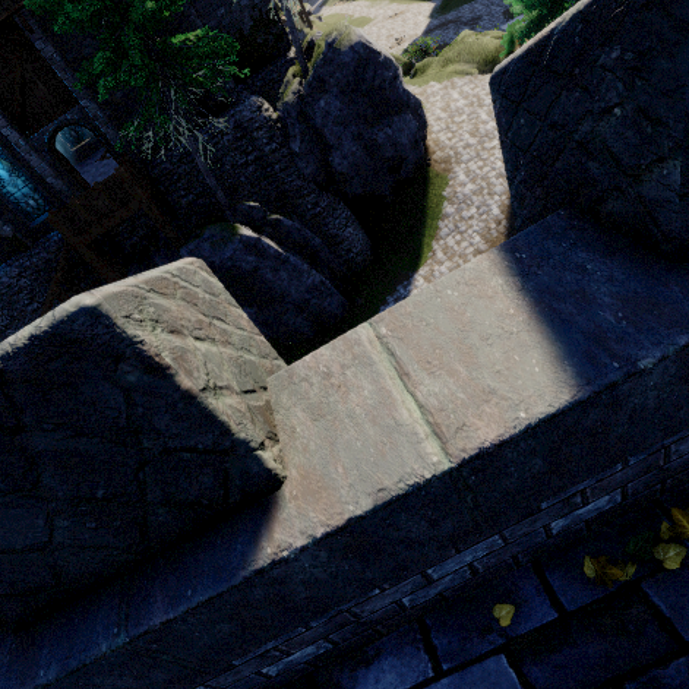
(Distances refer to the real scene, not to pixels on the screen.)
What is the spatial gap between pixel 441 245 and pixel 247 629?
20262mm

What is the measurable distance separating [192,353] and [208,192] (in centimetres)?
2108

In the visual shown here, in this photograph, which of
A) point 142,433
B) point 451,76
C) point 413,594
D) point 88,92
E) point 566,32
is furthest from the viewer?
point 451,76

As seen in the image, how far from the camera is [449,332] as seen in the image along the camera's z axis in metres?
1.97

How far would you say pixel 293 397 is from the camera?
6.93ft

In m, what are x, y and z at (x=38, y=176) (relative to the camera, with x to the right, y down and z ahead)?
(-12.13, -6.56, 19.41)

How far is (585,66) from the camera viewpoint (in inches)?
66.2

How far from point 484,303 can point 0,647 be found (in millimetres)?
2474

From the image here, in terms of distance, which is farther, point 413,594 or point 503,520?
point 413,594

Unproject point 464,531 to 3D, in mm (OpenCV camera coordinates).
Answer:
(479, 752, 1800)

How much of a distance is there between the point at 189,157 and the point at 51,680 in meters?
21.1

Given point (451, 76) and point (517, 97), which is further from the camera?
point (451, 76)

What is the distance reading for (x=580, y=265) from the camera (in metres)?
1.91

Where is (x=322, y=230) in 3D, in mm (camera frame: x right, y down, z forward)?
(-1001, -5101, 22081)

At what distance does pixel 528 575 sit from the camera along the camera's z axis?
7.01 ft

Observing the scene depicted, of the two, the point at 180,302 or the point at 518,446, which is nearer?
the point at 518,446

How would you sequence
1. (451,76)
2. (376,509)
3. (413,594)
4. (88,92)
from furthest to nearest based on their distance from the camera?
(451,76), (88,92), (413,594), (376,509)

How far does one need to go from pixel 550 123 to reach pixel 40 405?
214cm

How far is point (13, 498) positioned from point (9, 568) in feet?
1.29

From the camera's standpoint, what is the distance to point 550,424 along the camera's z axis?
5.03 feet

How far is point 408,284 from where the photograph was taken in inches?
812

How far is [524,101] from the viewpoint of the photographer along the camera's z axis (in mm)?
2141

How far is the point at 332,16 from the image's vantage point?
63.2 m
